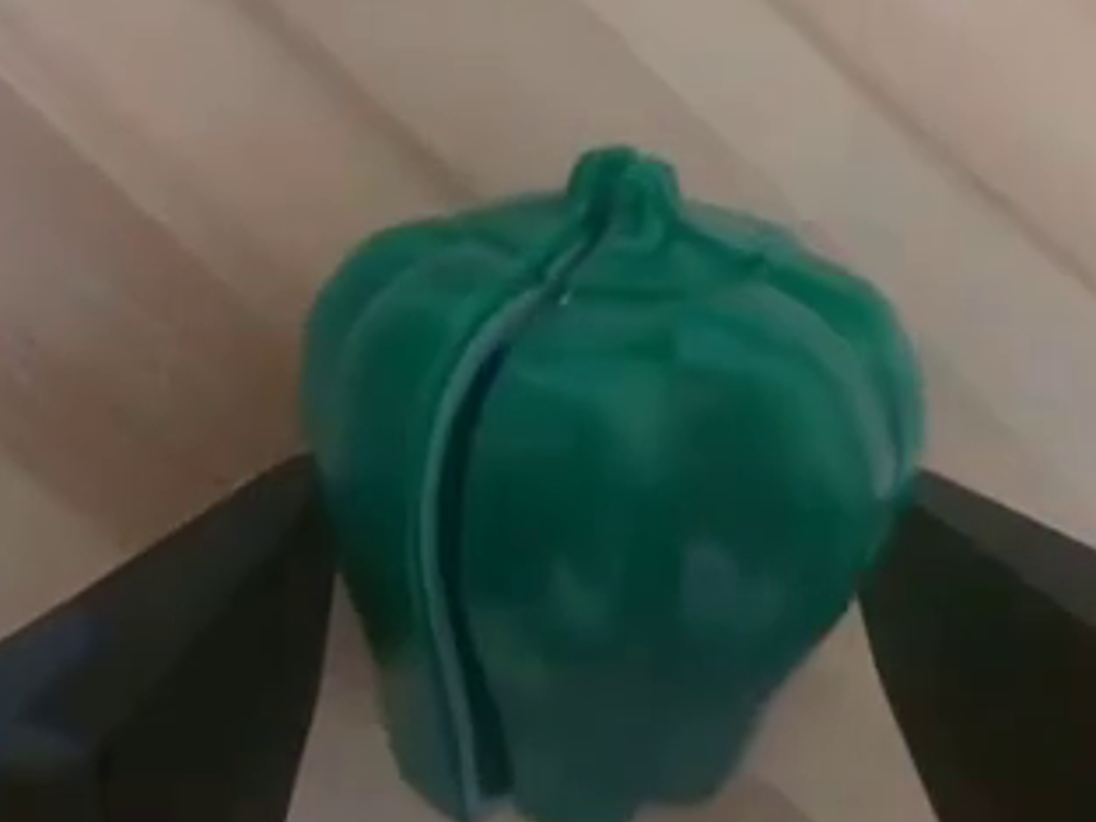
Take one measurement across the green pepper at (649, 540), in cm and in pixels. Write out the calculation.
True size ≈ 5.3 cm
Opposite edges: (551, 193), (720, 788)
Size in the image = sqrt((720 - 551)^2 + (788 - 193)^2) = 619 px
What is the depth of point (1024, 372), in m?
0.125
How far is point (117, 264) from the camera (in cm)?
11.4
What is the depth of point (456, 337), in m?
0.085
